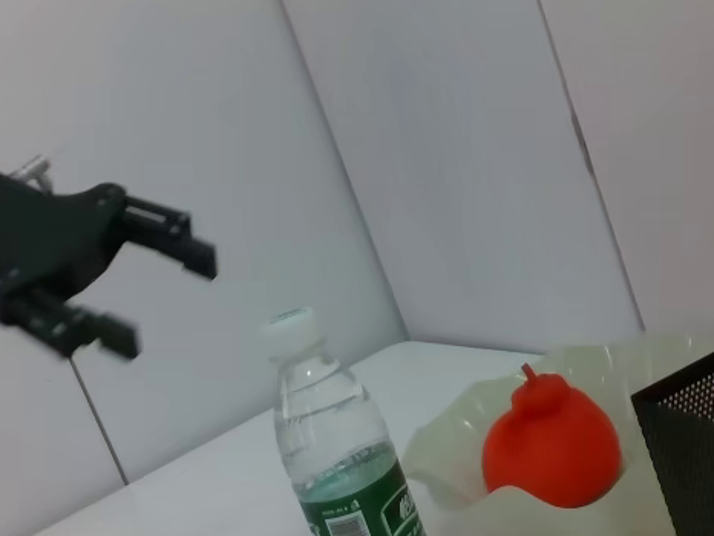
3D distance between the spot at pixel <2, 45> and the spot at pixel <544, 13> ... 20 inches
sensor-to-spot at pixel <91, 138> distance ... 36 inches
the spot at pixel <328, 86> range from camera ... 39 inches
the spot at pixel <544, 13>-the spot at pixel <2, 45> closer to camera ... The spot at pixel <544, 13>
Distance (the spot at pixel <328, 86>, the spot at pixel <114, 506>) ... 19 inches
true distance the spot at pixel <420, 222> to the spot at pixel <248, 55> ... 10 inches
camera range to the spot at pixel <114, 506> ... 35 inches
